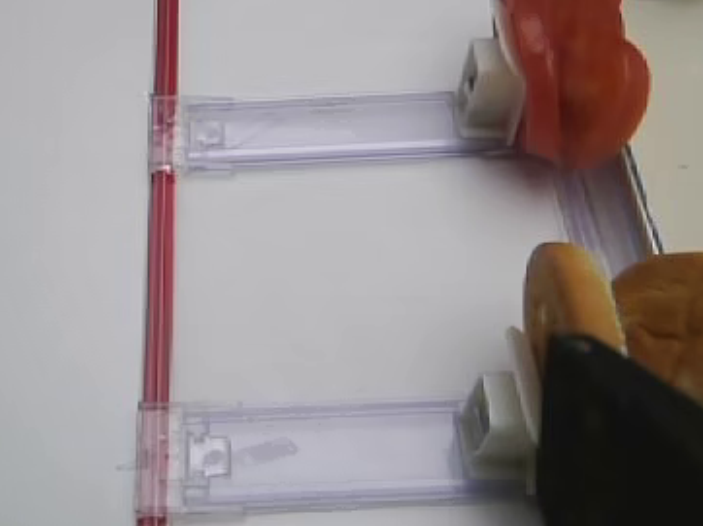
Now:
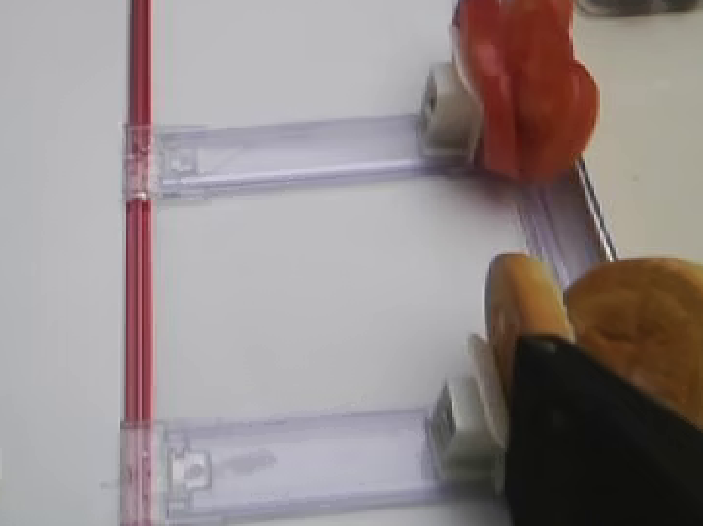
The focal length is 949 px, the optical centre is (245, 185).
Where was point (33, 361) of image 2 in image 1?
[49, 338]
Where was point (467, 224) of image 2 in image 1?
[503, 209]
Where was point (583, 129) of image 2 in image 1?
[632, 113]
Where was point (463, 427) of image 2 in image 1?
[497, 424]
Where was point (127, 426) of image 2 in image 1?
[145, 407]
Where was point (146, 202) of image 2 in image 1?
[171, 175]
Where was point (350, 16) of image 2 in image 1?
out of view
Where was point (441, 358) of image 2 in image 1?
[476, 350]
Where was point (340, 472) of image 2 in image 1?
[365, 464]
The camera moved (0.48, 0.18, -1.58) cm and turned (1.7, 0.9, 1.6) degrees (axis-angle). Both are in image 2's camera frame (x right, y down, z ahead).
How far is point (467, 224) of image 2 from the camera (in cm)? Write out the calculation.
Same point in image 1: (503, 209)
Lens distortion: small
With the camera's turn undone = (503, 209) rotated by (-1.7, -0.9, -1.6) degrees = (488, 230)
Disparity in x = 488 - 467 = 21 px
Pixels from centre = 488 - 245 = 243 px
Depth = (focal length · move right - pixels from centre · move ahead) / disparity = (949 · 0.48 - 243 · (-1.58)) / 21 = (455.52 - (-383.94)) / 21 = 839.46 / 21 = 40.0 cm
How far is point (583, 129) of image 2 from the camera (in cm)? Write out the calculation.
Same point in image 1: (632, 113)
Lens distortion: small
With the camera's turn undone = (632, 113) rotated by (-1.7, -0.9, -1.6) degrees = (612, 131)
Disparity in x = 612 - 583 = 29 px
Pixels from centre = 612 - 245 = 367 px
Depth = (focal length · move right - pixels from centre · move ahead) / disparity = (949 · 0.48 - 367 · (-1.58)) / 29 = (455.52 - (-579.86)) / 29 = 1035.38 / 29 = 35.7 cm
